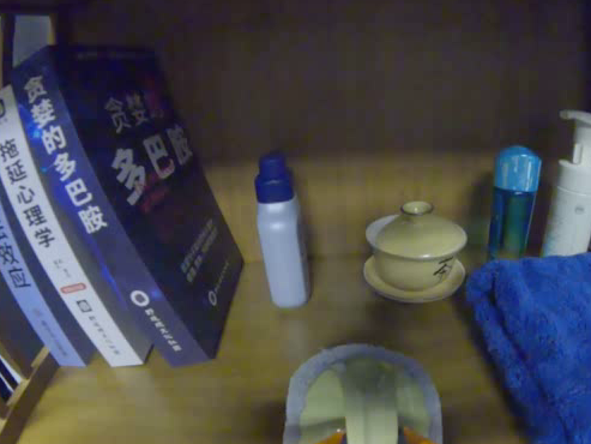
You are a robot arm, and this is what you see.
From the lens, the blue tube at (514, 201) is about 0.267 meters away.
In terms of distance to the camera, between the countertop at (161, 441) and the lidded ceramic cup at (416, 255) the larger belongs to the lidded ceramic cup.
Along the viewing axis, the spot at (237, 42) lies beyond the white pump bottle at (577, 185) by 0.045 meters.
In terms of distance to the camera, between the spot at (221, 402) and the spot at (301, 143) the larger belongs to the spot at (301, 143).
